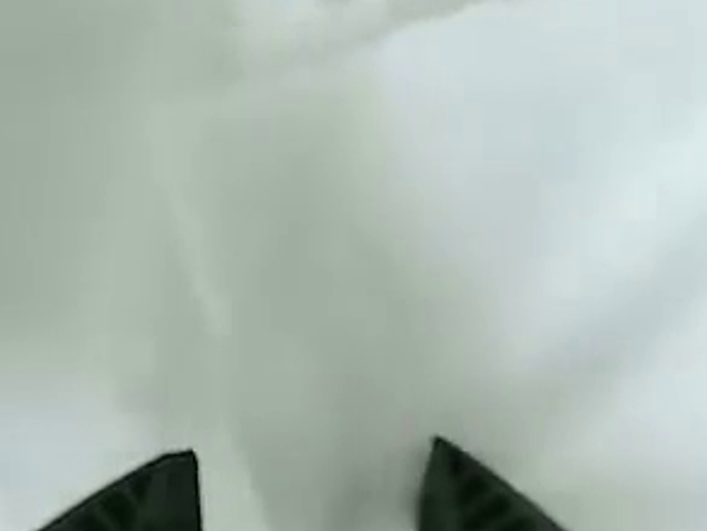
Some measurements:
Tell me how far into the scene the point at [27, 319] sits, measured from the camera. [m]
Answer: It's 0.147m away.
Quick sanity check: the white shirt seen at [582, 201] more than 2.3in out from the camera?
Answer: Yes.
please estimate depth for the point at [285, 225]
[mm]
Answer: It's 142mm away.
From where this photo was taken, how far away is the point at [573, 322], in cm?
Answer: Its depth is about 14.1cm.
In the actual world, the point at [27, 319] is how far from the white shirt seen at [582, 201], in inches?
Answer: About 3.0in, straight-line.
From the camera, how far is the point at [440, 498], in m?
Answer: That's 0.124m.
